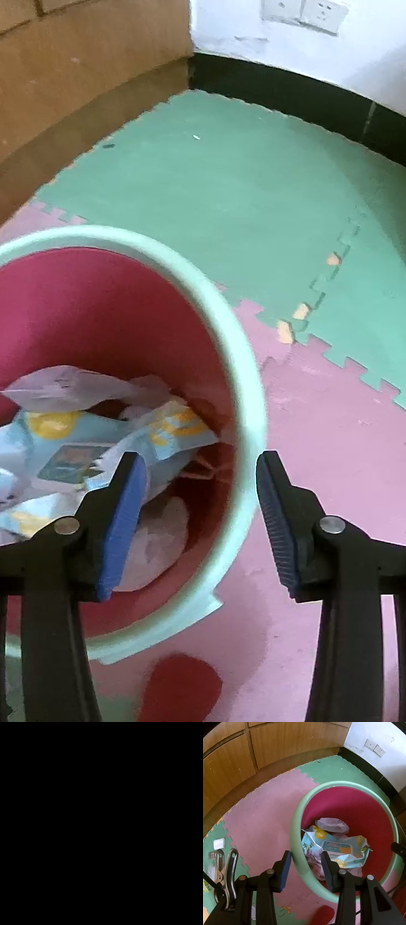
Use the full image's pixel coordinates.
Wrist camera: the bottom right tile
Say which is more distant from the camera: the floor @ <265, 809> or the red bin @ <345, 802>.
The floor
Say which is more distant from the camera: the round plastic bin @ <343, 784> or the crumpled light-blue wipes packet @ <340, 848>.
The crumpled light-blue wipes packet
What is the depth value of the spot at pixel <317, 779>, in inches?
Roughly 21.0 in
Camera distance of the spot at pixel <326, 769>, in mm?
Roughly 589 mm
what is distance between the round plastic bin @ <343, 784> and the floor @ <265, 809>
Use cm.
Roughly 35.7 cm
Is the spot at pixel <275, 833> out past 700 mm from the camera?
No
